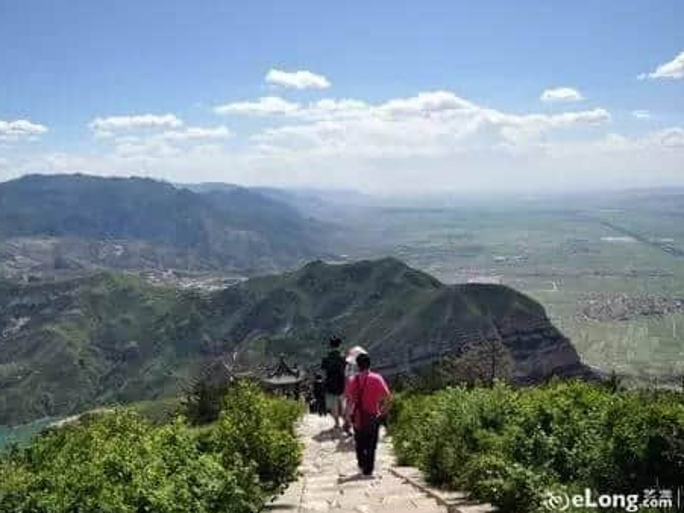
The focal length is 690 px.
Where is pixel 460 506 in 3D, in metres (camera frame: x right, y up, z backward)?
(1.69, -3.57, -9.89)

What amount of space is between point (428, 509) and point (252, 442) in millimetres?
3295

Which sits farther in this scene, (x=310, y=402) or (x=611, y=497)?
(x=310, y=402)

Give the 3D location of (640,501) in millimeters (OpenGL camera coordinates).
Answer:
(3553, -2921, -8248)

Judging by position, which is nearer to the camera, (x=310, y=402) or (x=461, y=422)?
(x=461, y=422)

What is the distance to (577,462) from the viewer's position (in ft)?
31.1

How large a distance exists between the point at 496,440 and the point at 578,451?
163cm

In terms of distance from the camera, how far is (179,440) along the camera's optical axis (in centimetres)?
1034

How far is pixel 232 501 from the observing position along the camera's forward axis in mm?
9428

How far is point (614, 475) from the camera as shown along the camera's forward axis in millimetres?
8536

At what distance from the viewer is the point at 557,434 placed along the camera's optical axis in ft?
34.2

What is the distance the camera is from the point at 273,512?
10494mm

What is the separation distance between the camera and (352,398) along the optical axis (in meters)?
14.0

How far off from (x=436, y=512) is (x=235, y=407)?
4228mm

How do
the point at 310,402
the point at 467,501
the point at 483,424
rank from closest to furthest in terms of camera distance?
the point at 467,501, the point at 483,424, the point at 310,402

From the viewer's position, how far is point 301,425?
2416 cm

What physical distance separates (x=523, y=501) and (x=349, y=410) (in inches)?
235

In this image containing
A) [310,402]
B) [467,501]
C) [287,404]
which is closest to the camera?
[467,501]

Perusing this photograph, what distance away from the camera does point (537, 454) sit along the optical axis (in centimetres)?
1019

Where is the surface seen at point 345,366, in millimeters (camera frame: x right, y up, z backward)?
(87, -3182, -19902)

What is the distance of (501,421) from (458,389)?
307cm

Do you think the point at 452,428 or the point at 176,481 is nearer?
the point at 176,481

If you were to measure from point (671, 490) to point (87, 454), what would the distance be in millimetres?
7375
